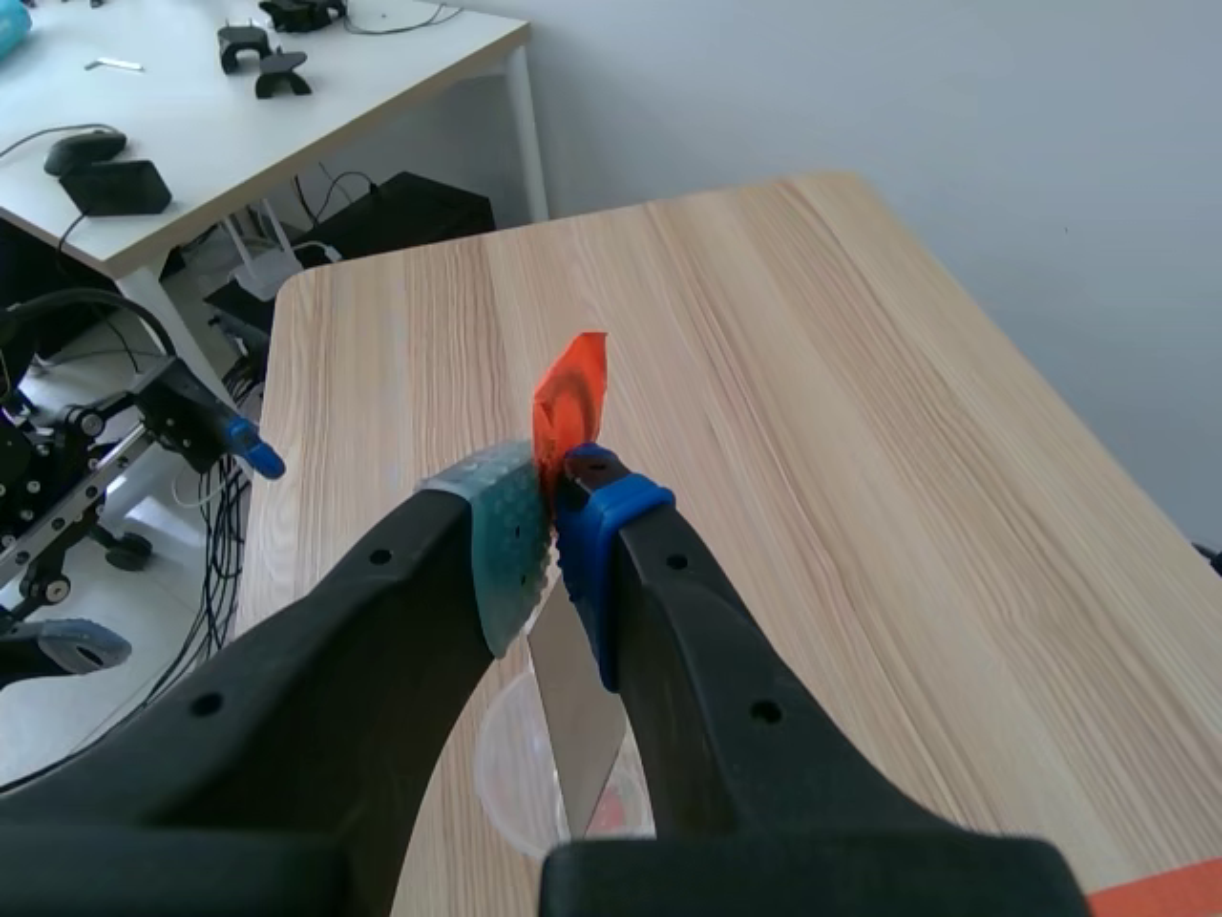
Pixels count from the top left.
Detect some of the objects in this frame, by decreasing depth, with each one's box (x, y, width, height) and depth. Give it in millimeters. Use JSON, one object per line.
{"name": "black plastic part", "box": [105, 533, 48, 38], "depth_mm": 1390}
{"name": "white desk", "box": [0, 0, 548, 390], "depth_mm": 1086}
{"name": "black plastic part", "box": [218, 25, 53, 50], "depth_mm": 1012}
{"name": "black plastic part", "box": [256, 52, 55, 47], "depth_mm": 954}
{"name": "black computer mouse", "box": [44, 130, 84, 48], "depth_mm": 874}
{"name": "black plastic part", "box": [130, 357, 107, 117], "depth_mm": 366}
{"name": "blue object", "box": [225, 416, 61, 64], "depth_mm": 351}
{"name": "clear plastic container", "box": [474, 671, 181, 189], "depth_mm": 335}
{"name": "blue object", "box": [556, 443, 120, 249], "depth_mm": 106}
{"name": "black plastic part", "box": [0, 491, 491, 424], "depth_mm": 69}

